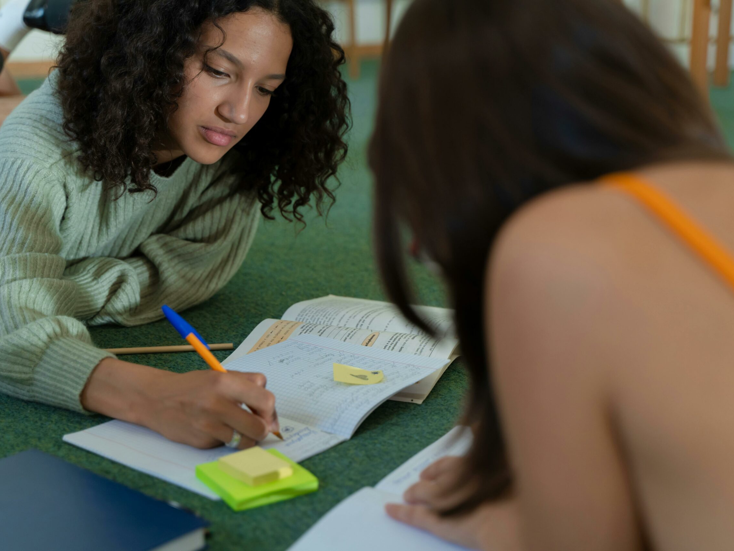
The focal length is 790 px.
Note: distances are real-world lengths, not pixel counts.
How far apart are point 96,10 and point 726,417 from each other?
1.13 m

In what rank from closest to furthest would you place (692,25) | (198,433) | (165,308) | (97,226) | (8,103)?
(198,433) → (165,308) → (97,226) → (8,103) → (692,25)

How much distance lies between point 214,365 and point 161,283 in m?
0.56

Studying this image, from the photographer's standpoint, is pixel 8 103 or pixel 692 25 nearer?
pixel 8 103

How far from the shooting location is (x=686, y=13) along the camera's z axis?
17.7 feet

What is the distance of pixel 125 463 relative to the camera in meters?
0.85

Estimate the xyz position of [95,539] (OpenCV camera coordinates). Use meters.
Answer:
(-0.23, 0.23, 0.68)

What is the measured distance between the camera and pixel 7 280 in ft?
3.56

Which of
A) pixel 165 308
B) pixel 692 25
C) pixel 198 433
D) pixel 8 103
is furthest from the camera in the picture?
pixel 692 25

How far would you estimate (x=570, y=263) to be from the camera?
46cm

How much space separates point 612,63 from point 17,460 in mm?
703

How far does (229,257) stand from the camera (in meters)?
1.56

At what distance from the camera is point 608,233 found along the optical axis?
47 centimetres

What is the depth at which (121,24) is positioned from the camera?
4.02 ft

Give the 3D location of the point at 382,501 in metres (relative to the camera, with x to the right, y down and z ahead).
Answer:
(0.01, 0.22, 0.76)

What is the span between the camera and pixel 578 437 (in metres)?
0.49

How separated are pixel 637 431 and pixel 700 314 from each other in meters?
0.08

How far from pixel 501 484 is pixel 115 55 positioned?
36.7 inches

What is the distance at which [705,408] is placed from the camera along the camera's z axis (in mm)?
476

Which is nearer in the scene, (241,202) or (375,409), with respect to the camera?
(375,409)

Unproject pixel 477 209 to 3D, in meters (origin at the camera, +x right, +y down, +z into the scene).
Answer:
(0.07, -0.04, 0.53)

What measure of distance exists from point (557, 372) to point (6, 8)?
201 cm

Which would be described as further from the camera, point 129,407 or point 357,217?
point 357,217
